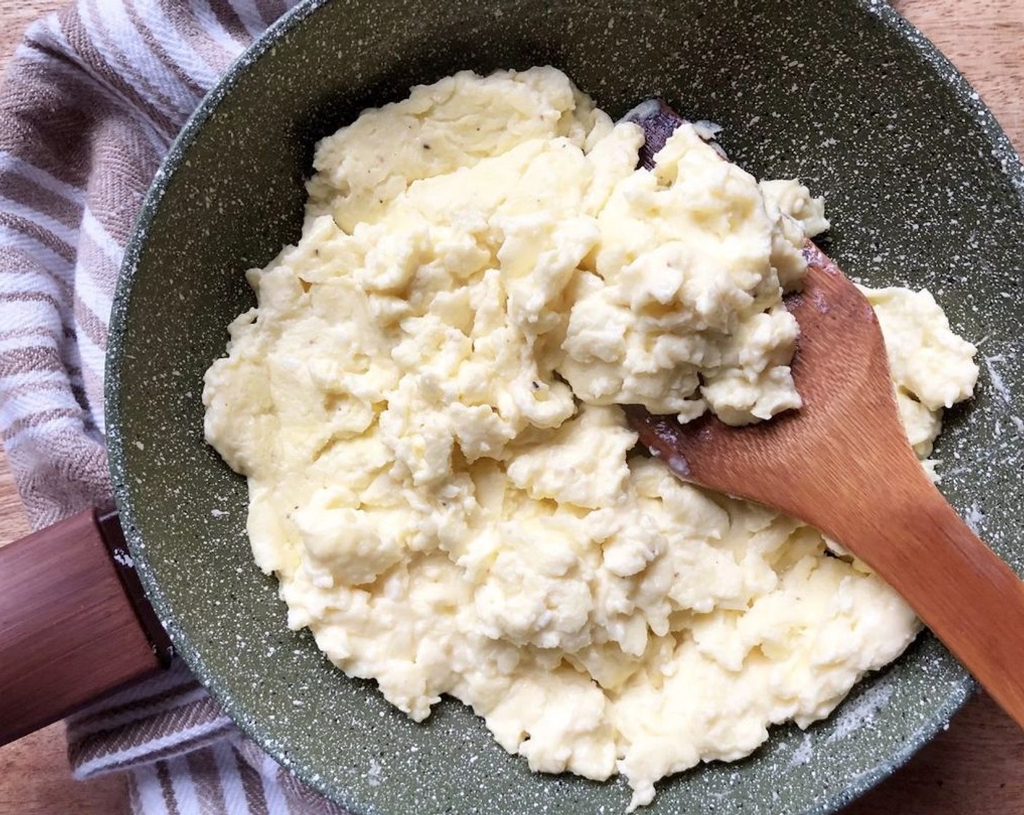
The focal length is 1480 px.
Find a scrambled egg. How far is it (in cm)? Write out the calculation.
Position in the image: (529, 436)
Opposite edges: (345, 129), (763, 738)
Apparent size = √((763 - 345)² + (738 - 129)²) = 739 px
Real size ≈ 18.5 cm
Depth = focal length × real size / apparent size = 1480 × 18.5 / 739 = 37.1 cm
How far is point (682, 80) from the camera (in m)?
0.389
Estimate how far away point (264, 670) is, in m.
0.377
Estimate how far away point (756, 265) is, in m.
0.344
